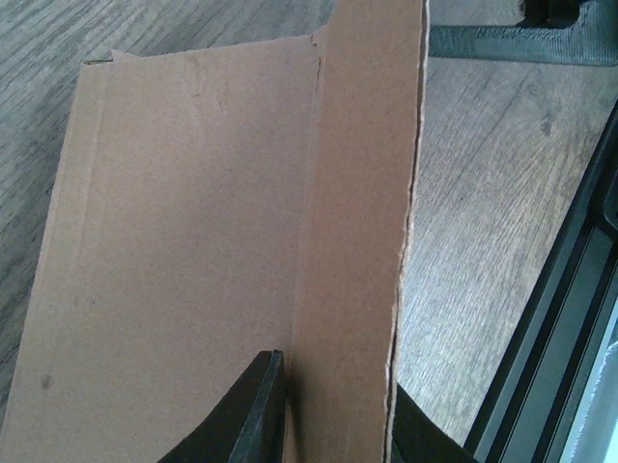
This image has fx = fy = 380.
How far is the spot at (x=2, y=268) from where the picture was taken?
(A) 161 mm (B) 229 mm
(A) 161 mm
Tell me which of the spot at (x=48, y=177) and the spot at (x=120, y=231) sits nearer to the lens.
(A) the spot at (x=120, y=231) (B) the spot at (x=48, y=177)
(A) the spot at (x=120, y=231)
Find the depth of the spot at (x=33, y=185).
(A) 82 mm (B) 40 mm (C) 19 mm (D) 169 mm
(D) 169 mm
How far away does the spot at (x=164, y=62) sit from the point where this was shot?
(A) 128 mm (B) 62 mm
(A) 128 mm
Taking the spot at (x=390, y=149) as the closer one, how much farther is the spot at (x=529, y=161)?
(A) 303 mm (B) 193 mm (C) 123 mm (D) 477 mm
(B) 193 mm
